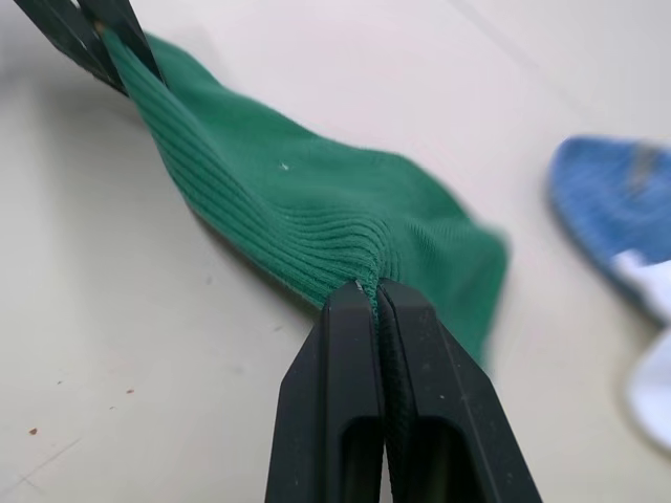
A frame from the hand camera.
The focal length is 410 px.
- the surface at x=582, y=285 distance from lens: 151 mm
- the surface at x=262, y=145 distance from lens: 161 mm
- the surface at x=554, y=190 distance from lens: 172 mm
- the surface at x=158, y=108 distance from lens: 144 mm
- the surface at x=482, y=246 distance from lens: 147 mm
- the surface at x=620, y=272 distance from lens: 148 mm
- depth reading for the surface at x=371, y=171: 164 mm
